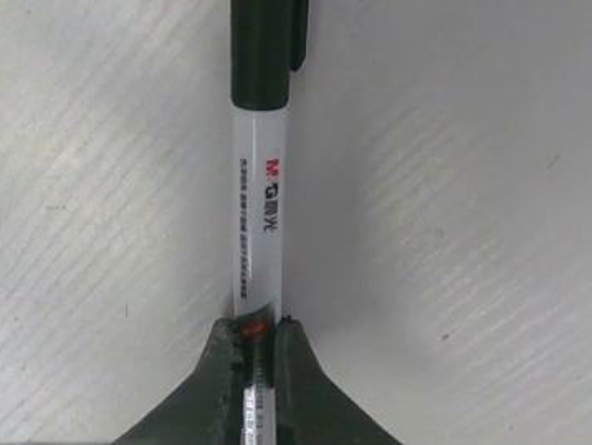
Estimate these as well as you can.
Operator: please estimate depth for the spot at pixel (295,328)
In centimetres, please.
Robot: ~13.4 centimetres
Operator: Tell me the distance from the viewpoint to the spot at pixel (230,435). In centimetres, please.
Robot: ~8.3 centimetres
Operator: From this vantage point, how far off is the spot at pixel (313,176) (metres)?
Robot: ~0.134 metres
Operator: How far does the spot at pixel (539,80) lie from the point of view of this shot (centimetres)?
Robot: ~12.8 centimetres
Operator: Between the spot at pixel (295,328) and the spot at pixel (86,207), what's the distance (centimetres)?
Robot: ~5.1 centimetres
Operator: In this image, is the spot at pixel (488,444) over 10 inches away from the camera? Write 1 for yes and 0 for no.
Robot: 0
